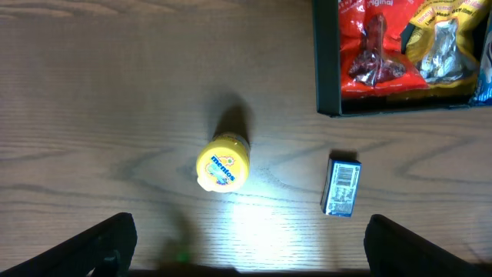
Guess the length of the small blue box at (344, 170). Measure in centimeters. about 7.7 centimeters
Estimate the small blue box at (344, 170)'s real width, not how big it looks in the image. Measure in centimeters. about 4.0 centimeters
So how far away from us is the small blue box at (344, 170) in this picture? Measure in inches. about 12.9 inches
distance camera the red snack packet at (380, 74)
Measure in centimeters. about 27.8 centimeters
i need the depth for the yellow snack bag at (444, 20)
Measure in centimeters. about 27.3 centimeters
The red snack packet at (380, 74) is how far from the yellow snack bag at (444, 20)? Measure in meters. about 0.090 meters
